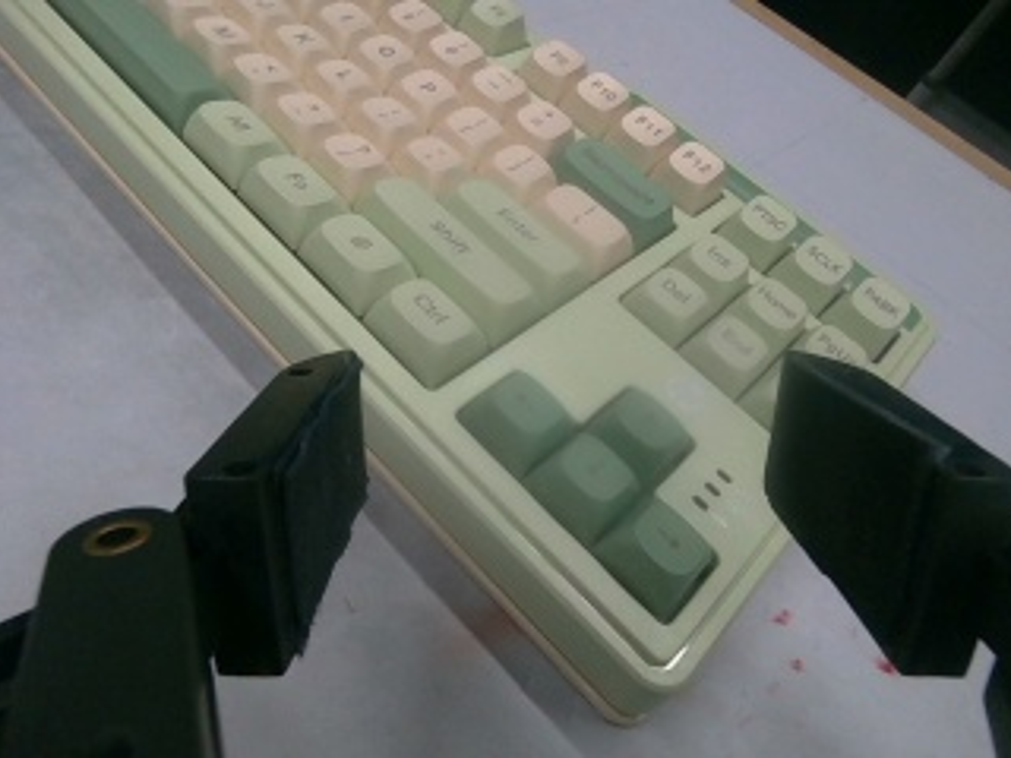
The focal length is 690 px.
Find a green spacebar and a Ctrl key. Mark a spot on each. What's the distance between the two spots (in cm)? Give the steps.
Green spacebar: pixel (169, 74), depth ≈ 17.0 cm
Ctrl key: pixel (428, 333), depth ≈ 14.3 cm
Offset across the image ≈ 9.5 cm
Depth offset = 17.0 − 14.3 = 2.7 cm
Distance = √(offset across the image² + depth offset²) = √(9.5² + 2.7²) = 9.9 cm
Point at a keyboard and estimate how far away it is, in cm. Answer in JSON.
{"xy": [443, 206], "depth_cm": 17.4}
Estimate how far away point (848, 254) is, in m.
0.19
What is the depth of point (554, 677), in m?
0.14
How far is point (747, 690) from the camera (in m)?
0.15
